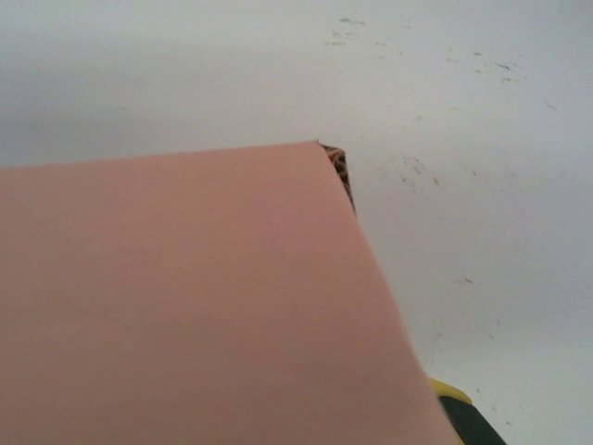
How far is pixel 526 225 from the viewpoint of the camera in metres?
0.247

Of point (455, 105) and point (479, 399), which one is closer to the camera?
point (479, 399)

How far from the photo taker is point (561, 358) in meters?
0.213

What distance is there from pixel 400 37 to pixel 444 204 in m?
0.148

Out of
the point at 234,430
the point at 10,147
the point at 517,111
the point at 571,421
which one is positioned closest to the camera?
the point at 234,430

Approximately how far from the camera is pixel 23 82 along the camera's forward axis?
19.2cm

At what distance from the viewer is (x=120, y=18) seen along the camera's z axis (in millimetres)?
225

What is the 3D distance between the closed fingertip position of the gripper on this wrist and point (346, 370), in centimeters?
2.2

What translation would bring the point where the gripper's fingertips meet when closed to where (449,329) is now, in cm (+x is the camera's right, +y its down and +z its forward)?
(8.4, 2.5, 10.9)

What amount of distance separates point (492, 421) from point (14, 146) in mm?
282

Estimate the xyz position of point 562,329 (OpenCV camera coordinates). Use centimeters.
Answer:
(16.4, 6.7, 22.1)

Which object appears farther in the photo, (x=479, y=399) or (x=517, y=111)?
(x=517, y=111)

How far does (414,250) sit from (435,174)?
60 millimetres

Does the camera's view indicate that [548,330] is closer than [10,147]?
No

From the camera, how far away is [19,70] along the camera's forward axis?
194mm

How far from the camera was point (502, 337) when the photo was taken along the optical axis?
0.209 metres

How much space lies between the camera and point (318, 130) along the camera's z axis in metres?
0.233

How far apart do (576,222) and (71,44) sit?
355 millimetres

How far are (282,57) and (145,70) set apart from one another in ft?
0.293

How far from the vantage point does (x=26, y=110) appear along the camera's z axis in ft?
0.613

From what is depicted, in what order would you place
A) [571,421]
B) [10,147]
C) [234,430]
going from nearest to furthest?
[234,430] → [10,147] → [571,421]

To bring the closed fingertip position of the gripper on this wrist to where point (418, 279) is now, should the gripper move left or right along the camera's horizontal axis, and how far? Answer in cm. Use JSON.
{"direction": "right", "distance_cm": 6.9}

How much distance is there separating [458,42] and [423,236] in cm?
19.3

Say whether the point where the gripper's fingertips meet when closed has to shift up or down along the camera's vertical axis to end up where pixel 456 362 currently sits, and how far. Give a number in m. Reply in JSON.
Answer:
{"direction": "down", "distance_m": 0.041}

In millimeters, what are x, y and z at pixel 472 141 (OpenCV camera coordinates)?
(128, -59, 266)

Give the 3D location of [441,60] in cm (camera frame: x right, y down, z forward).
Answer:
(11.6, -13.1, 29.2)

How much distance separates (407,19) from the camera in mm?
301
